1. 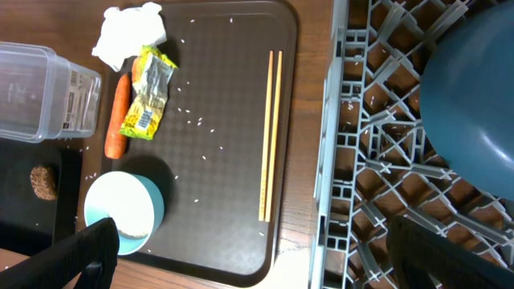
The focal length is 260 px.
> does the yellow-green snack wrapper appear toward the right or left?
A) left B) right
A
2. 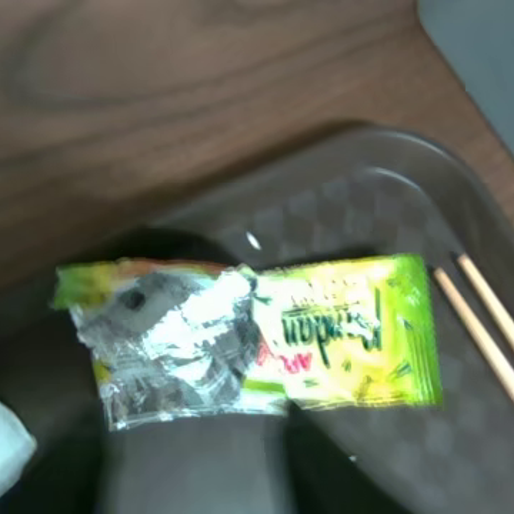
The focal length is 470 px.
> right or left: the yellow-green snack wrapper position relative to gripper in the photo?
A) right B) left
A
